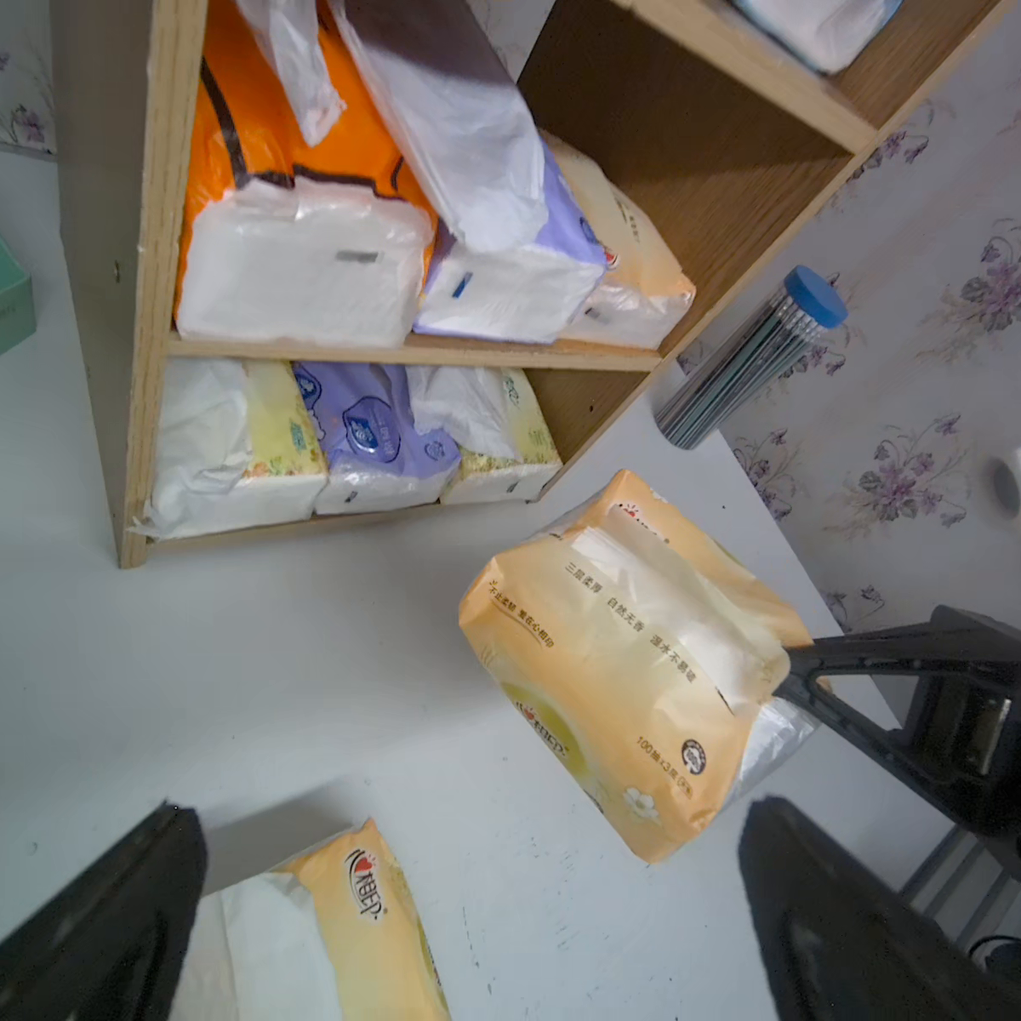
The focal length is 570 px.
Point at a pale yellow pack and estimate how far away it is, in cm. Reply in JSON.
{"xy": [631, 635], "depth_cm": 21.9}
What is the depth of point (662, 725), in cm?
20.6
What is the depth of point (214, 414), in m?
0.304
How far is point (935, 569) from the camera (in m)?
0.653
